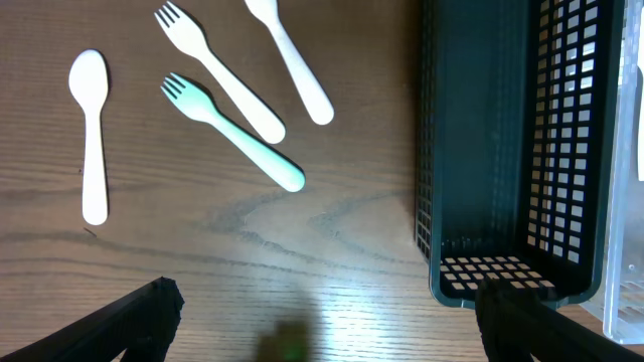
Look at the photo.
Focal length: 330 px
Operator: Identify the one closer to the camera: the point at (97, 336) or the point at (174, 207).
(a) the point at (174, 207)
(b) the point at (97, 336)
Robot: (b)
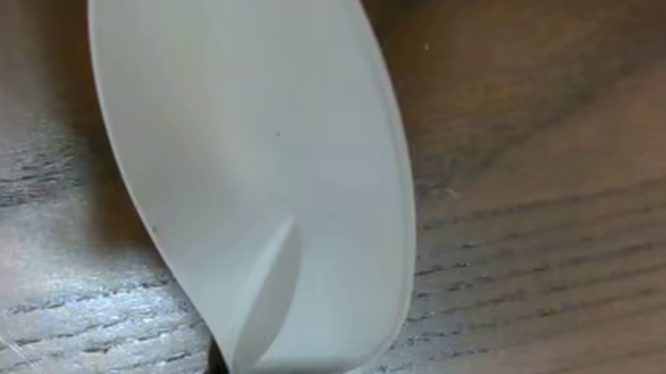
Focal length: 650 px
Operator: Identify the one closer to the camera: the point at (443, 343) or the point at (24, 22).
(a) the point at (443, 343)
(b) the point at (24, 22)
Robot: (b)
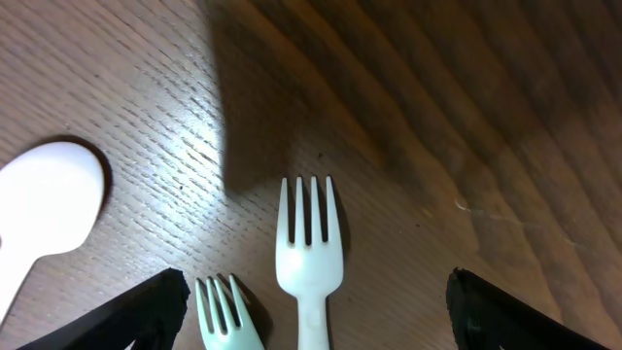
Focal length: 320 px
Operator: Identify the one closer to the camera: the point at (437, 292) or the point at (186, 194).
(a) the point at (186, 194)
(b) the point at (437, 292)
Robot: (a)
